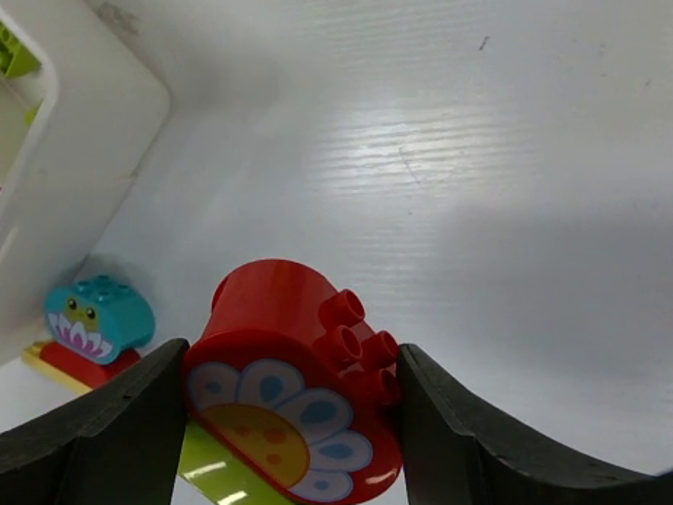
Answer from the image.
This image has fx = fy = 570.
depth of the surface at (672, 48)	0.226 metres
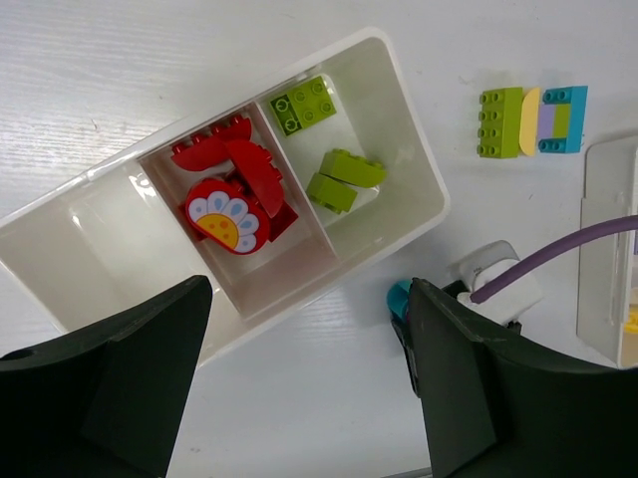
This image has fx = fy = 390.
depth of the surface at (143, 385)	0.095 metres
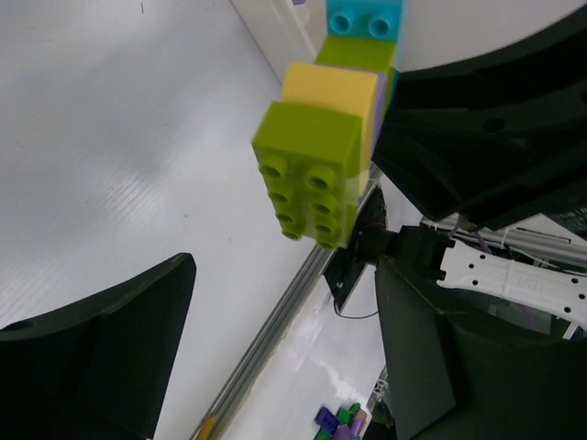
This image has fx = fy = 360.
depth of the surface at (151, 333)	0.108 metres
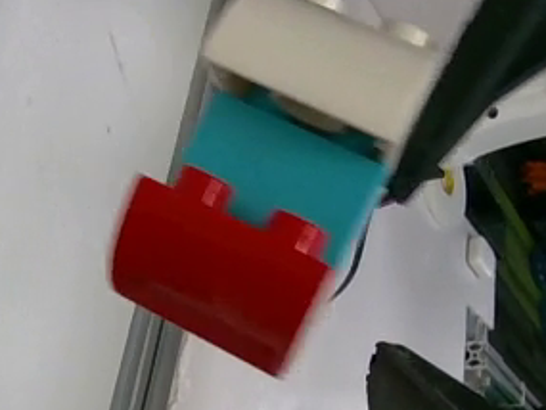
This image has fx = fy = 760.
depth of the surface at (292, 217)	0.111 metres
